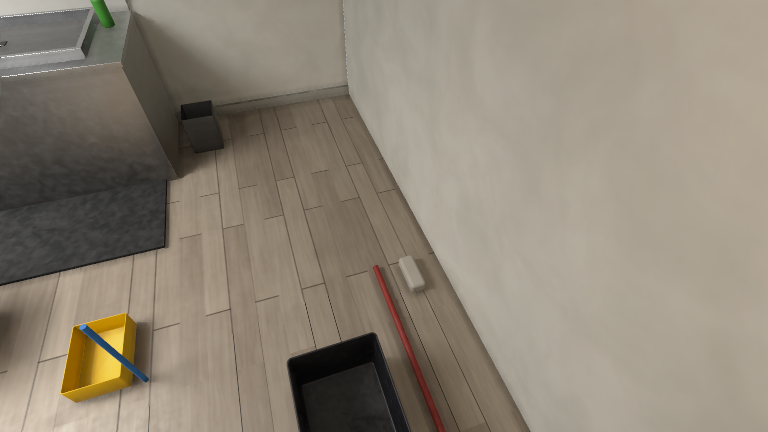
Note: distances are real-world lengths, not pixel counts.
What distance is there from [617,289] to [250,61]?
120.32 inches

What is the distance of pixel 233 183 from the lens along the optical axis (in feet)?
9.165

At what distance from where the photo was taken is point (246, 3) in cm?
285.0

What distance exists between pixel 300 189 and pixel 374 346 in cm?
135.7

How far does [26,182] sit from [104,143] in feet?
1.821

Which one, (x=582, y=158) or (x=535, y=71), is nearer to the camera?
(x=582, y=158)

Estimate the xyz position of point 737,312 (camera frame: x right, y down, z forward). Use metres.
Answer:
(0.705, 0.192, 0.782)

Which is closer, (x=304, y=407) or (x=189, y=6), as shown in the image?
(x=304, y=407)

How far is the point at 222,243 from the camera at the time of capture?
2.430m

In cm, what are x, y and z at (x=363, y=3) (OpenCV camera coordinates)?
(-13.5, -140.4, 259.0)

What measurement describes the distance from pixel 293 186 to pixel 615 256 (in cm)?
217.0

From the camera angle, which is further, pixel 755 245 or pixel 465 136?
pixel 465 136

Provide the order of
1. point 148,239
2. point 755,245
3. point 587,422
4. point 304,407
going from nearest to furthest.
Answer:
point 755,245, point 587,422, point 304,407, point 148,239

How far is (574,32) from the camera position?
1003 millimetres

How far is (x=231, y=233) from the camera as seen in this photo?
248.5cm

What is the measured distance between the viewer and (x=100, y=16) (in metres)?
2.389

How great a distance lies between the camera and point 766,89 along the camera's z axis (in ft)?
2.143

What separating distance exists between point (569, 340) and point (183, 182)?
2.609m

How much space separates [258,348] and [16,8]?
259.9cm

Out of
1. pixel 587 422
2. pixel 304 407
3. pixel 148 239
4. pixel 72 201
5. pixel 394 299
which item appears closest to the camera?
pixel 587 422

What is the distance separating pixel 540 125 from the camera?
121.0 cm

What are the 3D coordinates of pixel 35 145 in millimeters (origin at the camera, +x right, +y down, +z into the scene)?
(-2069, -419, 2327)

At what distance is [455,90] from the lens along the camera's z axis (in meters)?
1.673
